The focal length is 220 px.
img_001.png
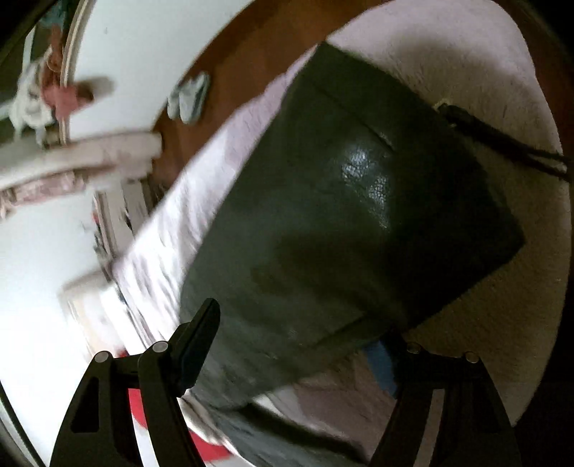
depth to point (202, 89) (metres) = 0.70
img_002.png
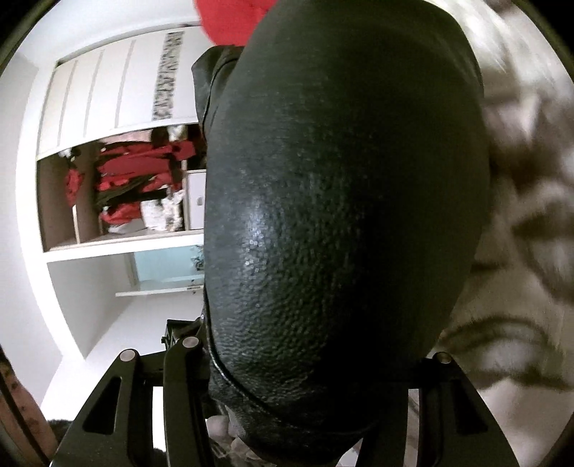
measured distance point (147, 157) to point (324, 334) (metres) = 2.20
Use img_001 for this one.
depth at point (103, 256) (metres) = 1.15
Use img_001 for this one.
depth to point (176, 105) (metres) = 0.80
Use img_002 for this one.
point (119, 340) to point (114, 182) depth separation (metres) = 0.65
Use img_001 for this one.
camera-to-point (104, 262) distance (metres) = 1.16
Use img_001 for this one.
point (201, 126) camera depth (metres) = 0.80
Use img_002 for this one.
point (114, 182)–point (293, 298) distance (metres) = 2.46
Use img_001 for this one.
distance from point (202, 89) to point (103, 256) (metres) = 1.25
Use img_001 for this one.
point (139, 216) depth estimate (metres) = 1.30
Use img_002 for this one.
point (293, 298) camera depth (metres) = 0.05
